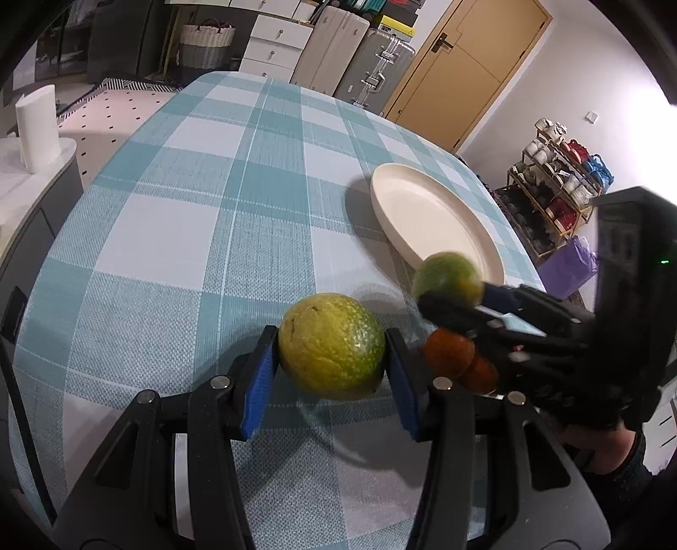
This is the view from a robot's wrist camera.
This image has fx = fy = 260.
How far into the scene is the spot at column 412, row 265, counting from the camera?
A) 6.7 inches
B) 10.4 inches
B) 10.4 inches
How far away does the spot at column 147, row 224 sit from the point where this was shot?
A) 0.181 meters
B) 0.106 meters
A) 0.181 meters
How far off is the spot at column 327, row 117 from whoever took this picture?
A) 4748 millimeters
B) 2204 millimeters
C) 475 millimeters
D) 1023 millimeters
C) 475 millimeters
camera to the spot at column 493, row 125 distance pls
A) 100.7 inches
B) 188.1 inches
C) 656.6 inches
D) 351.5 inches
A) 100.7 inches
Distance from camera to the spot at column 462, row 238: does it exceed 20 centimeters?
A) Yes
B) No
A) Yes
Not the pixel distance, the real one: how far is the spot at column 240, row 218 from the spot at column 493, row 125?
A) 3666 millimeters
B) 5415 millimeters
A) 3666 millimeters
